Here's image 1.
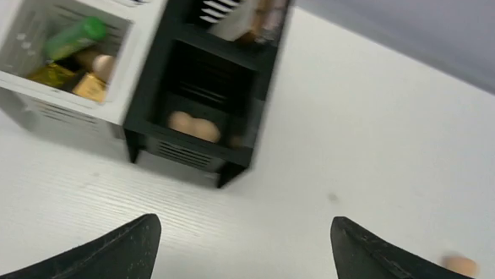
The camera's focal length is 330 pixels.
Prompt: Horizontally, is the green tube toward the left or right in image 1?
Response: Left

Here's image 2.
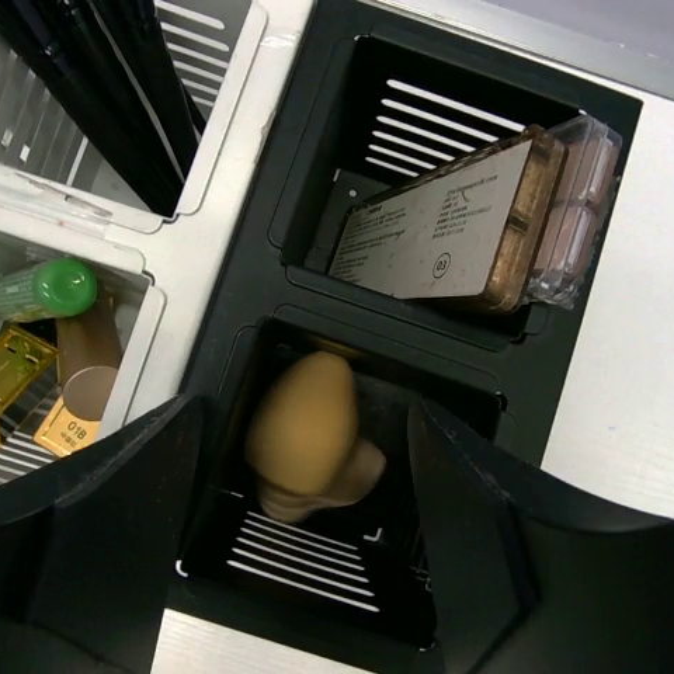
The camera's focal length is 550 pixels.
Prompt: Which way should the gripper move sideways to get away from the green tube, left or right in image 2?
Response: Right

